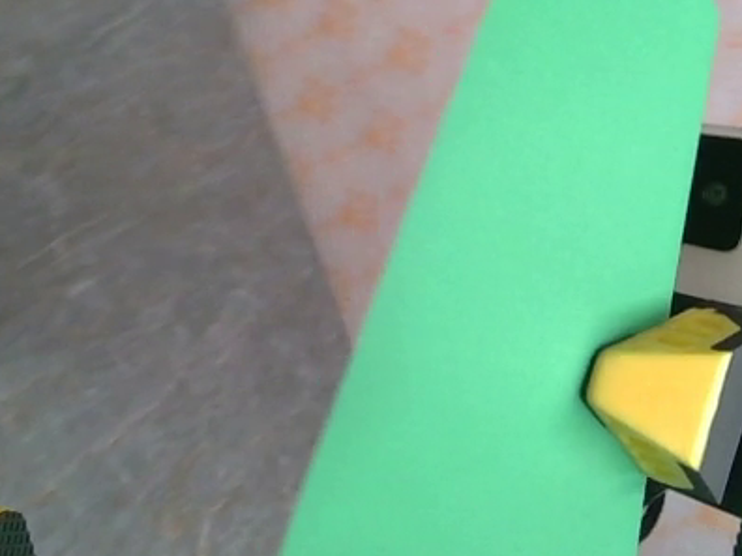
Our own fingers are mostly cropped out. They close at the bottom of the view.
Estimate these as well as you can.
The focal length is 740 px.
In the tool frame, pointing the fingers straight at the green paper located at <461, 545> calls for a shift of 1.9 centimetres right and 6.3 centimetres down.
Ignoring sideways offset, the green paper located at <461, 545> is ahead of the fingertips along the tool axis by 5.9 centimetres.
